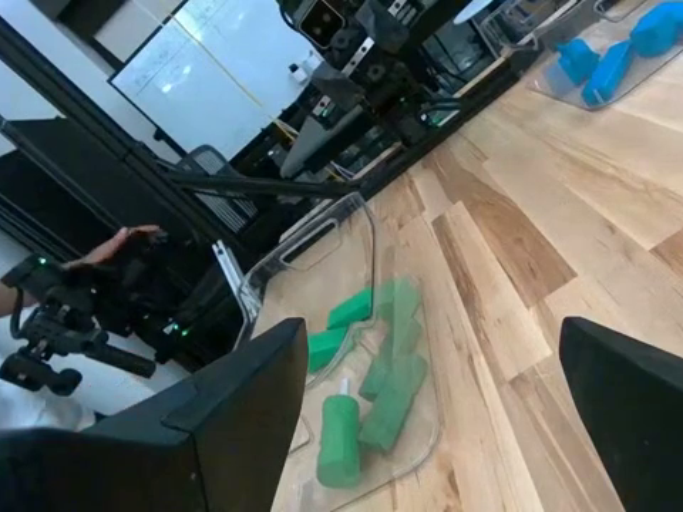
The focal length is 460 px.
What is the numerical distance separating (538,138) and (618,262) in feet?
0.828

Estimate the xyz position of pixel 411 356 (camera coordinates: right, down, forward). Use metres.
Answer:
(0.060, 0.084, 0.385)

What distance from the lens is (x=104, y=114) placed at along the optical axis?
0.719 meters

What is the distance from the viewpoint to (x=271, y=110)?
3.271 metres

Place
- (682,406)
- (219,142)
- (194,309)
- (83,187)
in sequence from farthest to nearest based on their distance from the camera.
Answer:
(219,142) → (83,187) → (194,309) → (682,406)

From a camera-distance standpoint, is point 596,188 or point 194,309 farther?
point 194,309

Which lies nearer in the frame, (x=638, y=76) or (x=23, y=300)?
(x=638, y=76)

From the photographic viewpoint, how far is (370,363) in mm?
417

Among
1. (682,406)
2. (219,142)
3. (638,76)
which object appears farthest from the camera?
(219,142)

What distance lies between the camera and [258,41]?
3.096 m

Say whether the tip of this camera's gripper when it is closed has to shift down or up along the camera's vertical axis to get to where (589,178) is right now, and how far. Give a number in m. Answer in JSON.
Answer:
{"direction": "up", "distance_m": 0.087}

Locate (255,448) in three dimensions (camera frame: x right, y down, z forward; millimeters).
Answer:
(-14, 32, 79)

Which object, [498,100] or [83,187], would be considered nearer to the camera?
[498,100]

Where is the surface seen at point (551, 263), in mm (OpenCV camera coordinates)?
(163, 6, 342)

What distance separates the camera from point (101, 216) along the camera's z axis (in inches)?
106.74

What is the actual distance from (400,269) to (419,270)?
35mm

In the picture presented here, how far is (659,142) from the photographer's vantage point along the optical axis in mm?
348

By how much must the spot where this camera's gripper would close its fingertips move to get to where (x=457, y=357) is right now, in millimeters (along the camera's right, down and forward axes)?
(65, 59, 239)

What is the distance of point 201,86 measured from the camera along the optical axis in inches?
126.66

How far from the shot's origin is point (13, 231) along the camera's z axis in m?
2.463

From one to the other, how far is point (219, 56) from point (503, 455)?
333.2 cm

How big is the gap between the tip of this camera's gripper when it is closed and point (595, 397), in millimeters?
35

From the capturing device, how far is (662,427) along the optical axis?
0.220 ft

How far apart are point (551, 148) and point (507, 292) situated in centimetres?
20.1

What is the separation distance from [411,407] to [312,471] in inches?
3.95

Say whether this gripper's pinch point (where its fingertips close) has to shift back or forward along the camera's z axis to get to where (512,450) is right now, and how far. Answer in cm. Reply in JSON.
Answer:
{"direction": "forward", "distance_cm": 14.9}

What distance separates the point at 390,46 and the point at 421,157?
0.863 ft
